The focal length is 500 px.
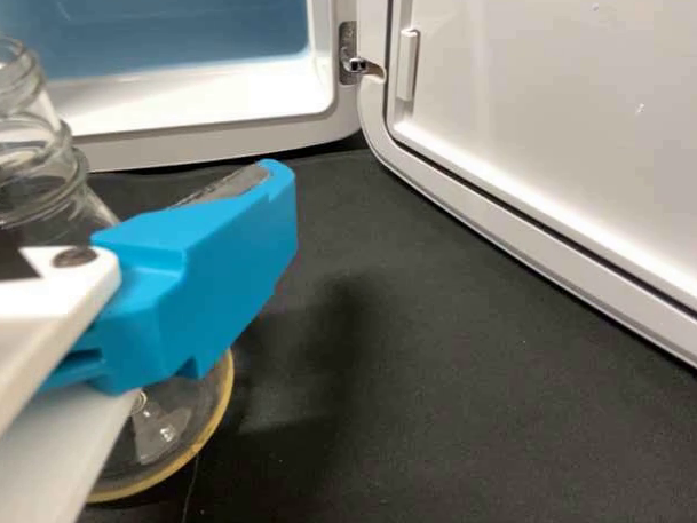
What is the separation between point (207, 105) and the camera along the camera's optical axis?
311 mm

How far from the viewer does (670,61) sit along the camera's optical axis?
0.158 metres

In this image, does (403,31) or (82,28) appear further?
(82,28)

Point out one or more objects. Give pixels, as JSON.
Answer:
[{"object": "flask", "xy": [28, 144]}]

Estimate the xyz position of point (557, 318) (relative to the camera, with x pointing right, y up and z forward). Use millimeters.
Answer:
(89, -24, 215)

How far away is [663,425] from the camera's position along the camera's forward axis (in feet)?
0.585

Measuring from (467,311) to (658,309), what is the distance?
6.9 centimetres

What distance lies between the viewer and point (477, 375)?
19.3cm

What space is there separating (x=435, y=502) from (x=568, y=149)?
0.139 meters

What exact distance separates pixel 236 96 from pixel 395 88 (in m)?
0.116

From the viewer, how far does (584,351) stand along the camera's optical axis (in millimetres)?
202

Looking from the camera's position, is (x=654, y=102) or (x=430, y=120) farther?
(x=430, y=120)

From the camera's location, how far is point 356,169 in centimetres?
30.3

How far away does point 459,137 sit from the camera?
24.2 cm

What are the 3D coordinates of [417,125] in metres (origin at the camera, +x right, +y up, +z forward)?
(0.036, 0.071, 0.262)

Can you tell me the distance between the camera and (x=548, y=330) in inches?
8.27

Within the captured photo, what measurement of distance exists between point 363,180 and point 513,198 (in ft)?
0.320

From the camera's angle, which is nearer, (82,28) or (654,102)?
(654,102)
